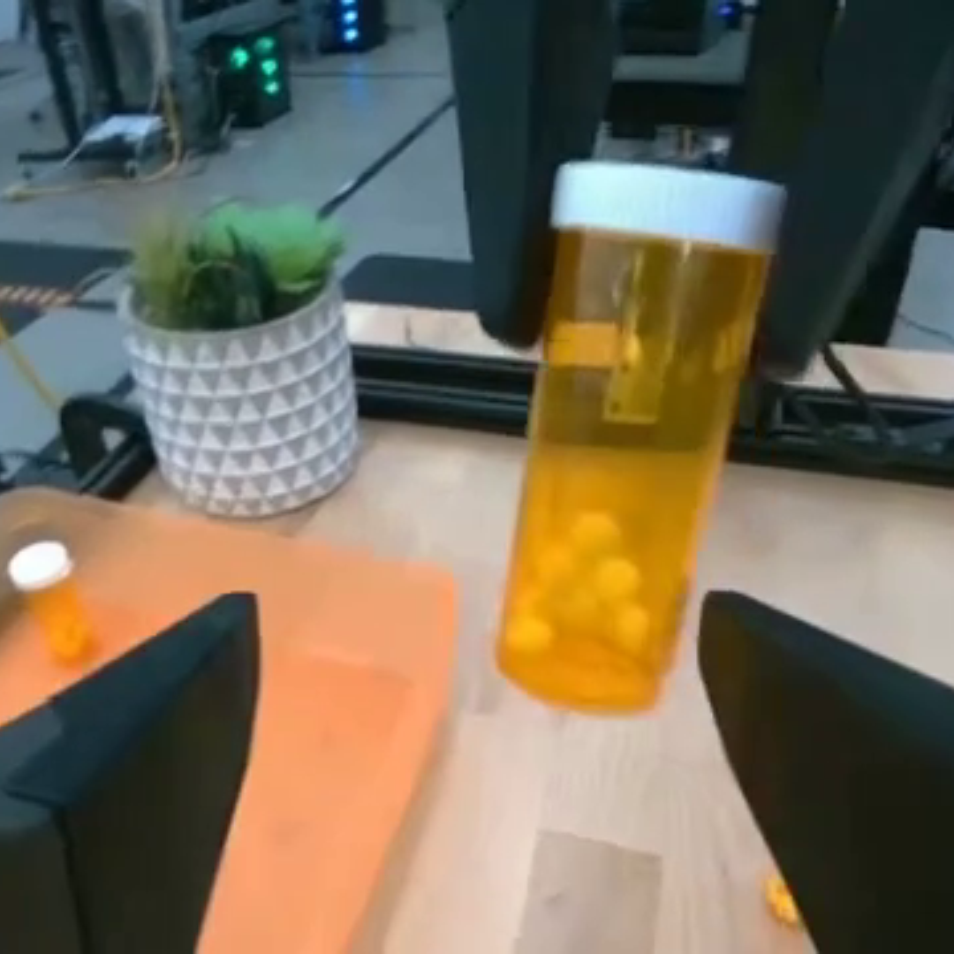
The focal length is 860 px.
If every pixel's x is replaced by the image width minus x, which side of the green plant does the round white cap at (621, 197) land on, left or right? Answer: Left
With the origin at the round white cap at (621, 197) and x increasing to the left in the image, is the green plant's x coordinate positive or negative? Answer: Positive
If the camera faces along -z, as in OpenGL, which would have the smaller z coordinate, the green plant or the round white cap at (621, 197)? Answer: The green plant
